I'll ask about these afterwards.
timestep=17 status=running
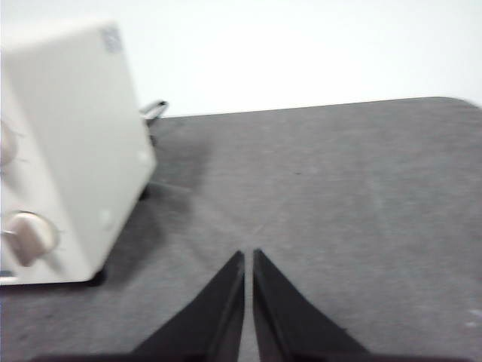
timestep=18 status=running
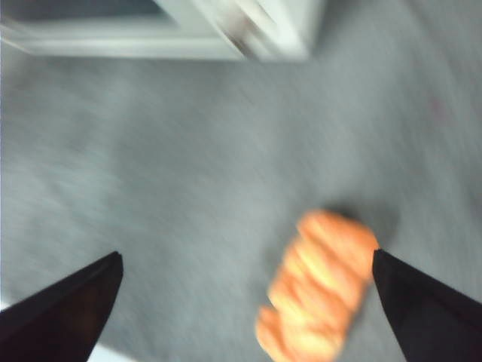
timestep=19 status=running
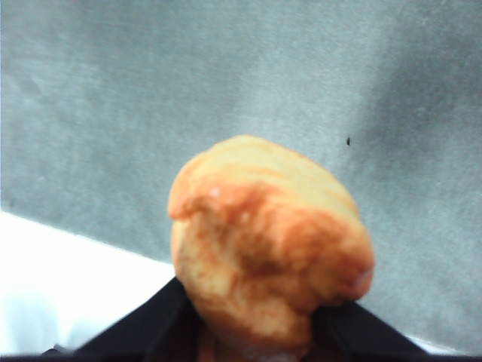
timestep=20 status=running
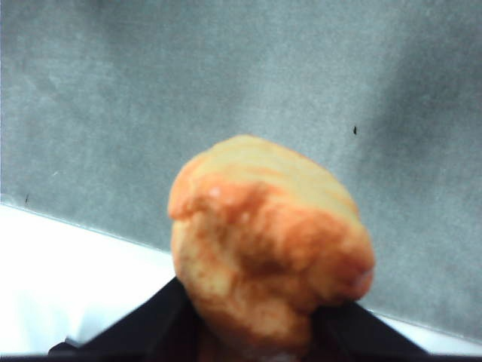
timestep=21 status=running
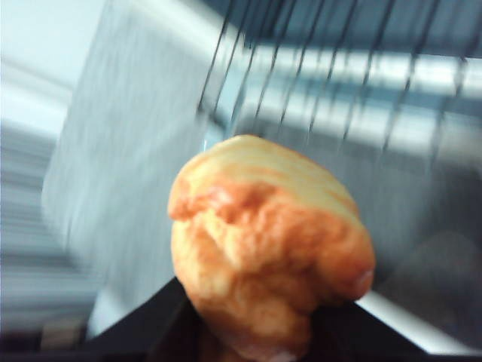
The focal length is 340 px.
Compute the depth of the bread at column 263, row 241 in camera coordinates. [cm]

7 centimeters

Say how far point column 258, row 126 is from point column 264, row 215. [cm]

27 centimeters

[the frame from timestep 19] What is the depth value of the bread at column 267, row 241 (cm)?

7 centimeters

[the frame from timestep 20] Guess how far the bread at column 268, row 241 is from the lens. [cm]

7 centimeters

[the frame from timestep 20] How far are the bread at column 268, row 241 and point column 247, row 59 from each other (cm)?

23 centimeters

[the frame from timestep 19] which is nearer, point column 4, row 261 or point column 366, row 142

Point column 366, row 142

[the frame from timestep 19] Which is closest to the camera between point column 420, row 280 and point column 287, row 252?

Point column 287, row 252

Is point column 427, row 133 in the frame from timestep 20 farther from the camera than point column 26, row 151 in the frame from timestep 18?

No

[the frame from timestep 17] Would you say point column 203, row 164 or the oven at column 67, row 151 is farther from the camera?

Point column 203, row 164

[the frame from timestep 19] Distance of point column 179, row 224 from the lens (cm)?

9 centimeters

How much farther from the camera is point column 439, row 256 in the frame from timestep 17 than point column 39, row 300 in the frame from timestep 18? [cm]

21 centimeters

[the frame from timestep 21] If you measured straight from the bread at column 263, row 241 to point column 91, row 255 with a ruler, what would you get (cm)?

50 centimeters

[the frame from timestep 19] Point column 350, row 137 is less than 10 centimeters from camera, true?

No

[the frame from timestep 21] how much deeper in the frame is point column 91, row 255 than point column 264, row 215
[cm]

43 centimeters

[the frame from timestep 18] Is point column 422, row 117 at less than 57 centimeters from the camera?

Yes

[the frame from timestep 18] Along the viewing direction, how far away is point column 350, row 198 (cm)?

26 centimeters

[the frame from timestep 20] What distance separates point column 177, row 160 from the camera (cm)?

30 centimeters

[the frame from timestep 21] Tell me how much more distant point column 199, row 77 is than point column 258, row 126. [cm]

8 centimeters

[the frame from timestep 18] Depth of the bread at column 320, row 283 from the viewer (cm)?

23 centimeters

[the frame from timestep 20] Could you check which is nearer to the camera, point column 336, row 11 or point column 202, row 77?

Point column 336, row 11

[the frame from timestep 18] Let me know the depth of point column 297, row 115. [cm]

29 centimeters

